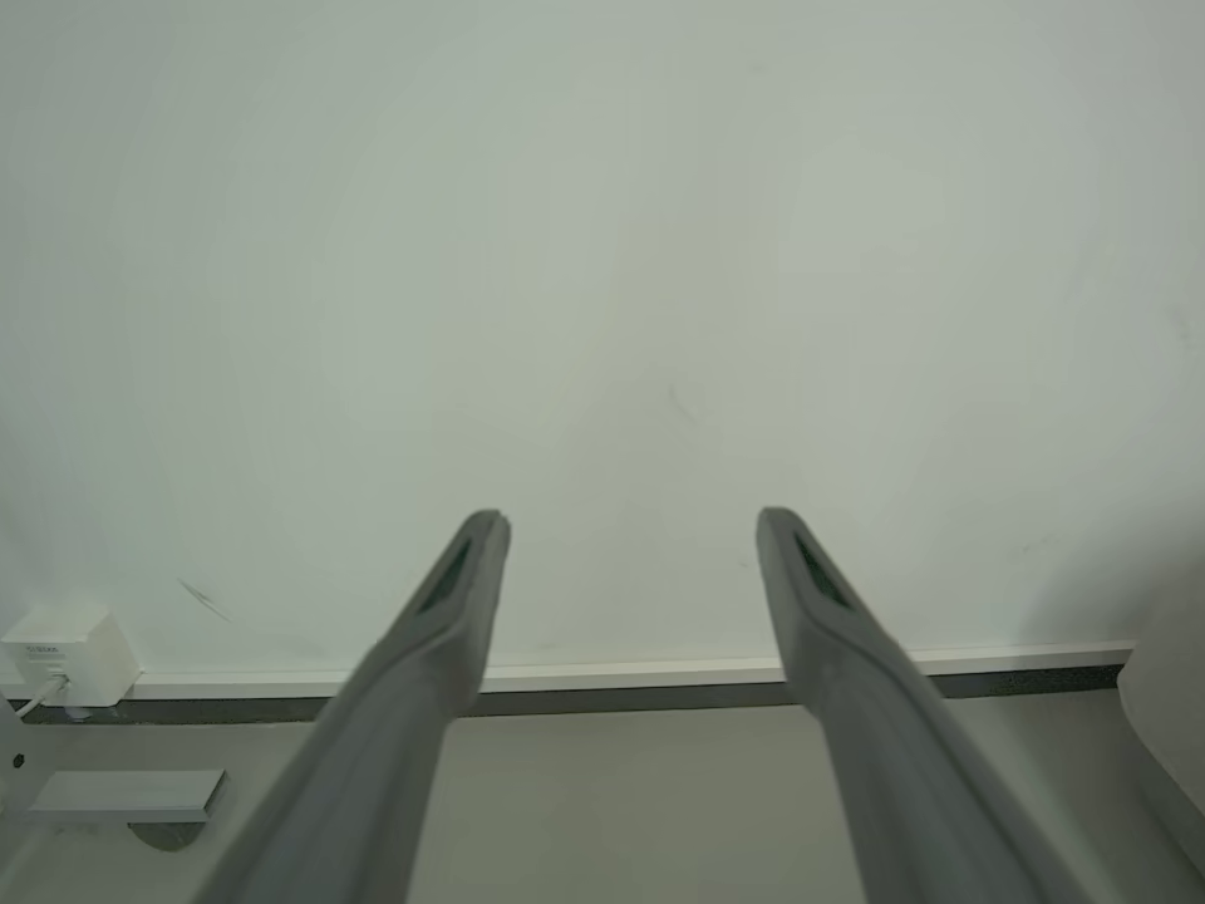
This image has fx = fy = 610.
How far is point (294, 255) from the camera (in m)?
0.448
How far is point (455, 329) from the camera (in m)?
0.479
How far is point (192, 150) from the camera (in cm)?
41.3
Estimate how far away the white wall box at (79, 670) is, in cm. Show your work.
Actual size ≈ 11.4 cm
Edge pixels: (42, 605), (100, 706)
Size in pixels = √((100 − 42)² + (706 − 605)²) = 116 px
Depth = focal length × actual size ÷ size in pixels = 610 × 11.4 ÷ 116 = 59.9 cm
